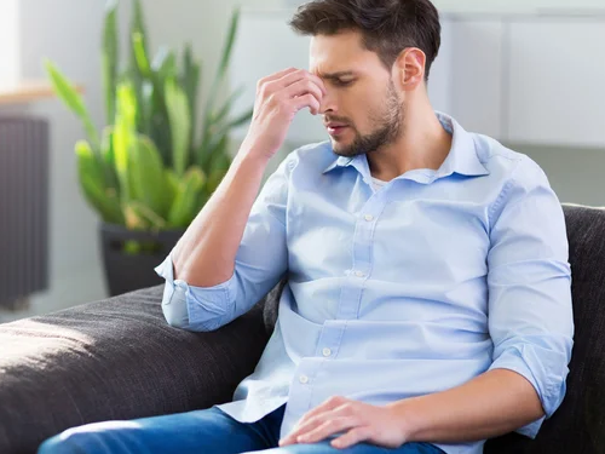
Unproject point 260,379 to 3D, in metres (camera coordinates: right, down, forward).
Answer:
(-0.07, 0.24, 3.37)

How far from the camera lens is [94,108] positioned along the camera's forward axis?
7965 mm

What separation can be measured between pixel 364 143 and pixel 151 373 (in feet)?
1.67

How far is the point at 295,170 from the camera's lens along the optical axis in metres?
3.58

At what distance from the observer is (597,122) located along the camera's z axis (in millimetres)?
5939

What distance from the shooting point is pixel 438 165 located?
350 centimetres

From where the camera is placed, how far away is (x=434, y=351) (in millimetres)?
3190

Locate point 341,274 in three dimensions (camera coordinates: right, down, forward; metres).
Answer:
(0.06, 0.07, 3.37)

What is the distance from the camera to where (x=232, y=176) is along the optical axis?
137 inches

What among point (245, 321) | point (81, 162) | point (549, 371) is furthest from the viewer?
point (81, 162)

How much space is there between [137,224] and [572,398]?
12.4 feet

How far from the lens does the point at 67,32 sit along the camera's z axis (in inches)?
300

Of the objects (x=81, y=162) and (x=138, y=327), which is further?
(x=81, y=162)

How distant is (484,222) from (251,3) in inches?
174

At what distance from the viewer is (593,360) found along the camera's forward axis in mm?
3209

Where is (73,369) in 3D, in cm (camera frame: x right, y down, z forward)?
(-33, 21, 314)

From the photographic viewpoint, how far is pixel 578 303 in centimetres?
330

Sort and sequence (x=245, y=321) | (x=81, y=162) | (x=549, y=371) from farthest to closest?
(x=81, y=162) → (x=245, y=321) → (x=549, y=371)

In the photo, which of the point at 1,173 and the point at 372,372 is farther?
the point at 1,173

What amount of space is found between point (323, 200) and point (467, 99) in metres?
2.80

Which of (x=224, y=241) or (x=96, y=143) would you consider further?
(x=96, y=143)

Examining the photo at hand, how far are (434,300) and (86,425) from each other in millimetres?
599

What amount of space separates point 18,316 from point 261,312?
375cm
